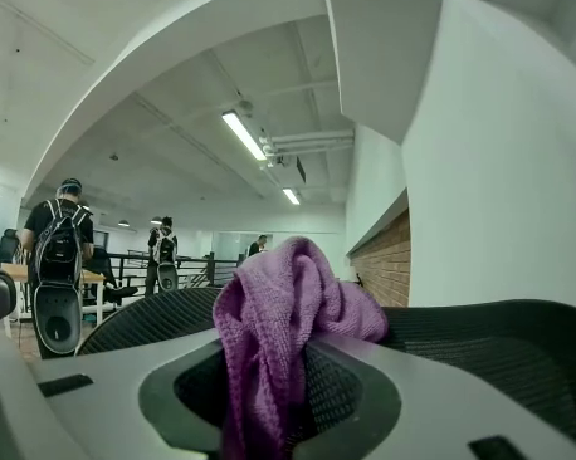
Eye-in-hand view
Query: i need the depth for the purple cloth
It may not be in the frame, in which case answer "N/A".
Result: It's roughly 0.09 metres from the lens.
